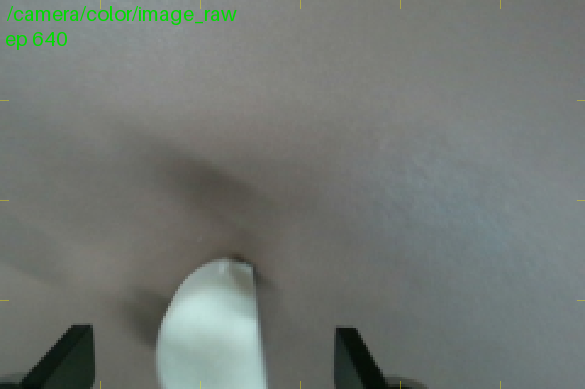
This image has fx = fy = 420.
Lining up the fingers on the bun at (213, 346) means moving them 0mm to the left and 3mm up.
